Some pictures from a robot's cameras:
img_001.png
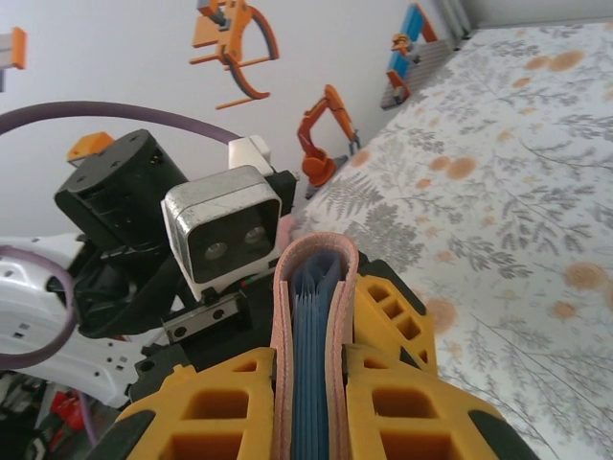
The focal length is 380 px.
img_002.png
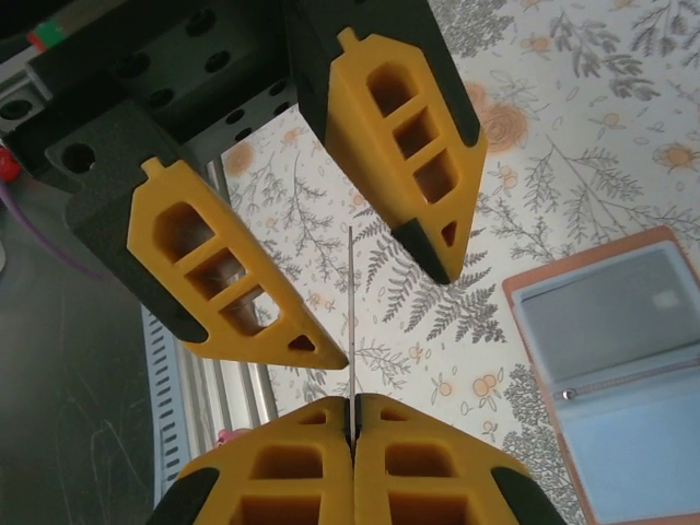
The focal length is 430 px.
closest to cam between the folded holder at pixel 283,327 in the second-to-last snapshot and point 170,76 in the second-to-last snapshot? the folded holder at pixel 283,327 in the second-to-last snapshot
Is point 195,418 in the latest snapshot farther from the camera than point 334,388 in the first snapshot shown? yes
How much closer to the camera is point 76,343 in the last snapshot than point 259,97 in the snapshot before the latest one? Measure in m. 0.190 meters
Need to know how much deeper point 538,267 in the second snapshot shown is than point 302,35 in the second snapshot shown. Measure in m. 0.193 meters
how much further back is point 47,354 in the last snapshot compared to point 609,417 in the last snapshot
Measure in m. 0.273 meters
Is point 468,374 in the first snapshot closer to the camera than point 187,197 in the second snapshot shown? no
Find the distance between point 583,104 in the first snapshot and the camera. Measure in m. 0.451 meters
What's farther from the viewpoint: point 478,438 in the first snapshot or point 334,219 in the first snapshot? point 334,219 in the first snapshot
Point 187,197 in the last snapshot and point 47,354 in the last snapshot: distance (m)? 0.561 meters
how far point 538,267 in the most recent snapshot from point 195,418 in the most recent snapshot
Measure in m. 0.318 meters
